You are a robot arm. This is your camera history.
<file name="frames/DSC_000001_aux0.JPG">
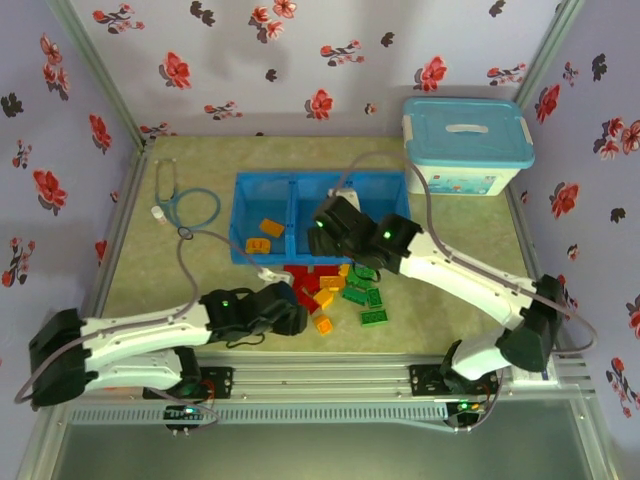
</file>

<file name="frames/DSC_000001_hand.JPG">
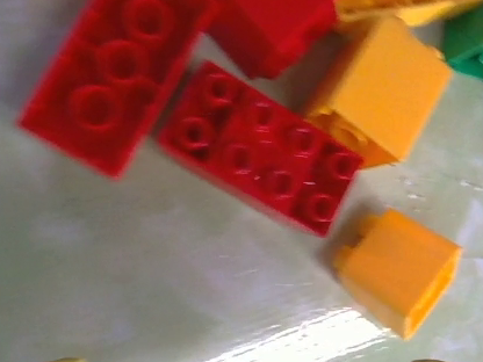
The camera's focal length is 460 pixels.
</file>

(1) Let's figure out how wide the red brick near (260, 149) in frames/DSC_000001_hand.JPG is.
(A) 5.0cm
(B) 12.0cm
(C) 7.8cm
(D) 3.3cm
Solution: (D) 3.3cm
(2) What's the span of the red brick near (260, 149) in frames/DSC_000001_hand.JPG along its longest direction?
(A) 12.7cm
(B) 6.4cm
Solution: (B) 6.4cm
